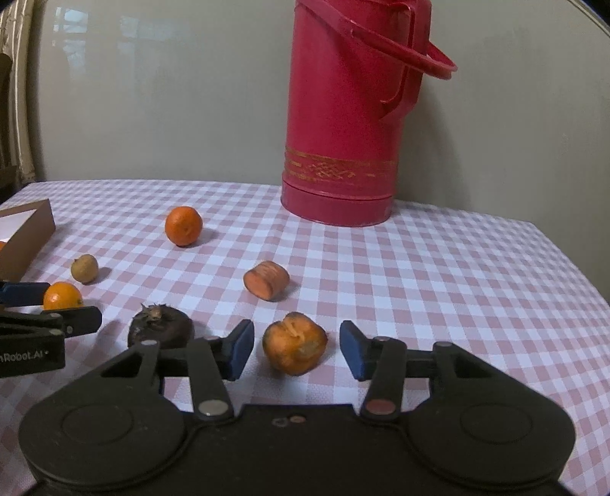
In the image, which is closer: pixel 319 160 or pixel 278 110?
pixel 319 160

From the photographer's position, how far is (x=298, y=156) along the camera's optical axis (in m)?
0.313

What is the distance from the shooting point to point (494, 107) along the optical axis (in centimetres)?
33.8

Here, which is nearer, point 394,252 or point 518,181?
point 394,252

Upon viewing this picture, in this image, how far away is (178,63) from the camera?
36.4 cm

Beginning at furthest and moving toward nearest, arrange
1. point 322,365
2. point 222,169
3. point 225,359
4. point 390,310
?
point 222,169
point 390,310
point 322,365
point 225,359

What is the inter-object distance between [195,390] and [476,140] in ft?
1.649

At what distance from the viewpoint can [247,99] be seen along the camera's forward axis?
39.4 cm

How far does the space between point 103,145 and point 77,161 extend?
0.349ft

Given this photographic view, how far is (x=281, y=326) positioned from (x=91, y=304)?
0.530 ft

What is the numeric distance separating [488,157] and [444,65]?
0.837ft

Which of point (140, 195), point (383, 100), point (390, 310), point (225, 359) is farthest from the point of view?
point (140, 195)

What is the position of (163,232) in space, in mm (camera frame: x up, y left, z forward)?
(30, 151, 288)

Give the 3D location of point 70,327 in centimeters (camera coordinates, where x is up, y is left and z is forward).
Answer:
(-4.1, 13.9, 12.6)

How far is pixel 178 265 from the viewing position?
0.239 m

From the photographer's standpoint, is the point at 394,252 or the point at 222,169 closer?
the point at 394,252

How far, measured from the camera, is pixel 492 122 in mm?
353

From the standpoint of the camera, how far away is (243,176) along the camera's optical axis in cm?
46.4

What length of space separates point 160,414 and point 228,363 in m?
0.043

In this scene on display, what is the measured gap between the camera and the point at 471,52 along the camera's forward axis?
0.977 ft

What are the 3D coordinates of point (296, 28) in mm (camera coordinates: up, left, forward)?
(266, 4, 248)

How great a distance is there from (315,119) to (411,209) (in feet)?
0.654

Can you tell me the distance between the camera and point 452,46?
0.301 m
